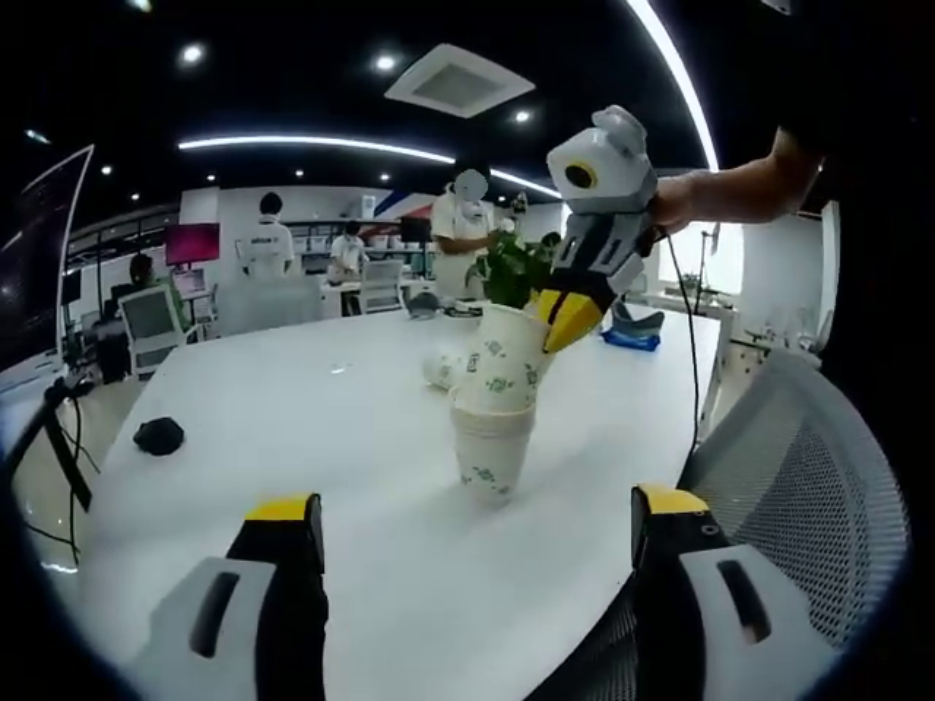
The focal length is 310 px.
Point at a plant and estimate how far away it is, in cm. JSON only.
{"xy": [514, 269], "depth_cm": 83.5}
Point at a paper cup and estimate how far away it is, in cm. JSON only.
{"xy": [491, 441], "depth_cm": 22.7}
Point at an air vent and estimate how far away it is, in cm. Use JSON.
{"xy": [449, 86], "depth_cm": 185.8}
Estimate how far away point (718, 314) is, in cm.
244.8
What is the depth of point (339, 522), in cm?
22.3
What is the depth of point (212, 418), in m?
0.352
